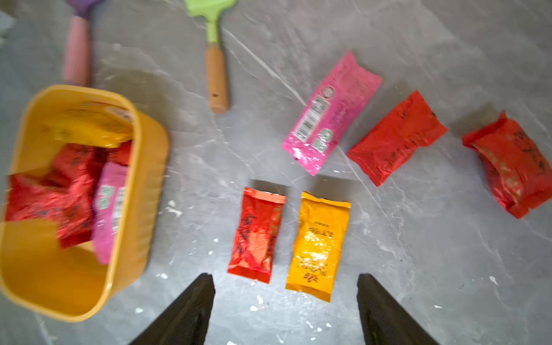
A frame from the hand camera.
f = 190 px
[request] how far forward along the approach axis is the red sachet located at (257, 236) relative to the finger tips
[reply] 10.9 centimeters
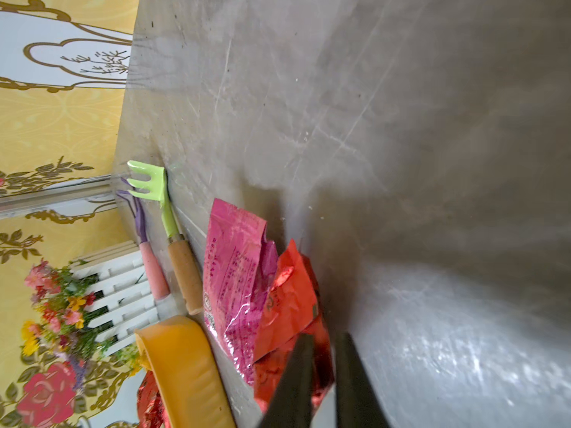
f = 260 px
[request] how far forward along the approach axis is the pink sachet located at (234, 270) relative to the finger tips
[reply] 6.2 centimeters
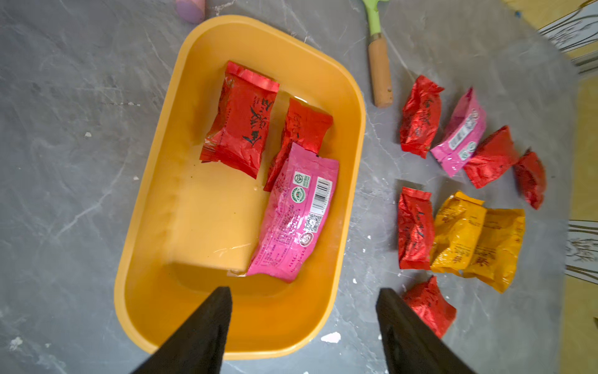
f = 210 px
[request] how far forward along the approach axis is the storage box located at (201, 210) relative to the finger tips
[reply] 11.3 centimeters
